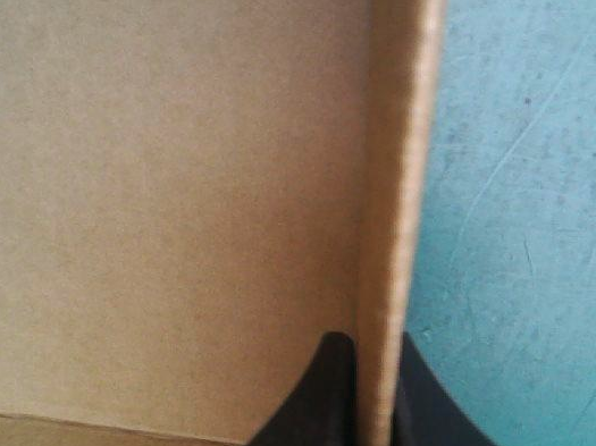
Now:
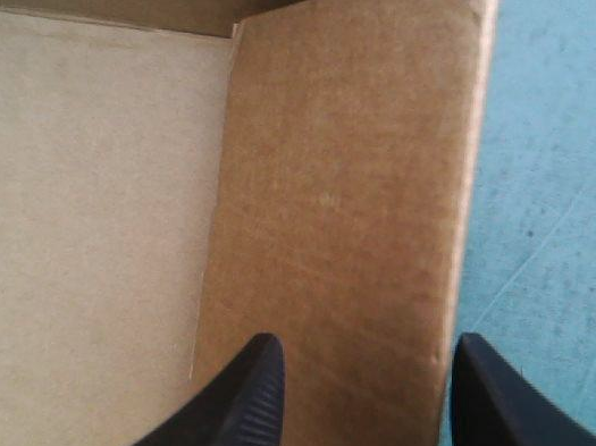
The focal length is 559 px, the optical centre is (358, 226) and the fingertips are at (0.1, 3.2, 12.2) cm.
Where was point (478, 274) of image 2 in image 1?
[475, 148]
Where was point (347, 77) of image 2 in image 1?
out of view
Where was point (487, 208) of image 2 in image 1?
[481, 77]
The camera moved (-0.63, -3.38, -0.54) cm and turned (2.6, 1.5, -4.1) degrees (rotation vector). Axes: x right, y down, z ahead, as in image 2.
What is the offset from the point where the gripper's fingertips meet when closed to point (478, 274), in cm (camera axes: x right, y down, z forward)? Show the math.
Match in image 1: (475, 148)
Lens distortion: small
Without the rotation = (475, 148) rotated by (-2.6, -1.5, 4.1) degrees = (464, 182)
Disparity in y = 182 − 274 = -92 px
Pixels from centre = 182 − 226 = -44 px
Depth = (focal length × move down − pixels from centre × move ahead) ÷ disparity = (559 × (-3.38) − (-44) × (-0.54)) ÷ (-92) = (-1889.42 − 23.76) ÷ (-92) = -1913.18 ÷ (-92) = 20.8 cm
Right of the camera = (x − centre x) × depth ÷ focal length = (478 − 358) × 20.8 ÷ 559 = 4.5 cm
Down from the camera = (y − centre y) × depth ÷ focal length = (274 − 226) × 20.8 ÷ 559 = 1.8 cm
Offset = (right, down, depth) − fingertips = (4.5, 1.8, 20.8) − (0.1, 3.2, 12.2) = (4.4, -1.4, 8.6) cm
Between the fingers? no
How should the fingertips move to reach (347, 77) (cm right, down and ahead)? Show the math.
Match in image 1: out of view, so can't triangulate
Depth by eye ≈ 12.9 cm
Right of the camera = (x − centre x) × depth ÷ focal length = (347 − 358) × 12.9 ÷ 559 = -0.3 cm
Down from the camera = (y − centre y) × depth ÷ focal length = (77 − 226) × 12.9 ÷ 559 = -3.4 cm
Offset = (right, down, depth) − fingertips = (-0.3, -3.4, 12.9) − (0.1, 3.2, 12.2) = (-0.4, -6.6, 0.7) cm
Between the fingers? no
